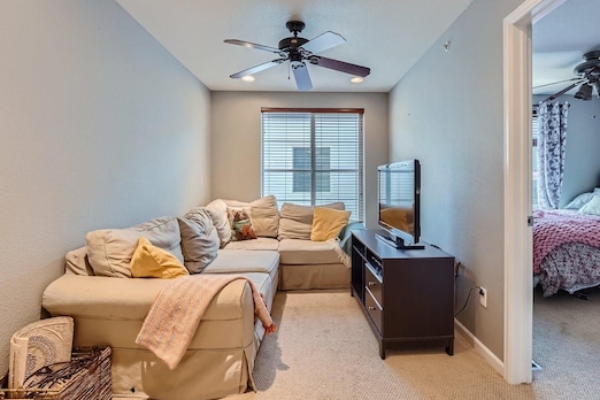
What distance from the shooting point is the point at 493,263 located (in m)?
2.03

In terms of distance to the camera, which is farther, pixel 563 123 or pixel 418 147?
pixel 563 123

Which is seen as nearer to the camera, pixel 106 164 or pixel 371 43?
pixel 106 164

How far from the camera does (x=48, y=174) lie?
183 cm

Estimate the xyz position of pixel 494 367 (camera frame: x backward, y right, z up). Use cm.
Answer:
(-201, 121, -103)

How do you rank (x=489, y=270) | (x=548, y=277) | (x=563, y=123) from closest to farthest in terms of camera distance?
(x=489, y=270), (x=548, y=277), (x=563, y=123)

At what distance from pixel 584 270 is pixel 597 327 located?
63cm

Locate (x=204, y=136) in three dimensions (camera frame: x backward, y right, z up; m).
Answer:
(-4.41, -1.28, 0.87)

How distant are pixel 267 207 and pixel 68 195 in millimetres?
2517

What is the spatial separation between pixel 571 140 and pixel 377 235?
4.47m

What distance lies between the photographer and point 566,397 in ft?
5.74

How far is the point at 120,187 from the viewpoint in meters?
2.49

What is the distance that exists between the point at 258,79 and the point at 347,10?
1984 mm

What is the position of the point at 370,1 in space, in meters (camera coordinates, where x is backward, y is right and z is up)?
(-2.22, 0.51, 1.42)

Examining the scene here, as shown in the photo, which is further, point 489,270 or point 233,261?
point 233,261

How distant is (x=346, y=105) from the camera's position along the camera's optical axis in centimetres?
475

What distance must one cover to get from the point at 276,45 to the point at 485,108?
1957mm

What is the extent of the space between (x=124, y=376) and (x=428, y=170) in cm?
286

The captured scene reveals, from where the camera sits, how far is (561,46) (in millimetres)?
3077

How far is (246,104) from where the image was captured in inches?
186

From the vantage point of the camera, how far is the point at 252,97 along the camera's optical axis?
15.4 ft

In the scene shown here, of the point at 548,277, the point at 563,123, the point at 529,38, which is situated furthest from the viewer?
the point at 563,123

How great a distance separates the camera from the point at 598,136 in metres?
5.10
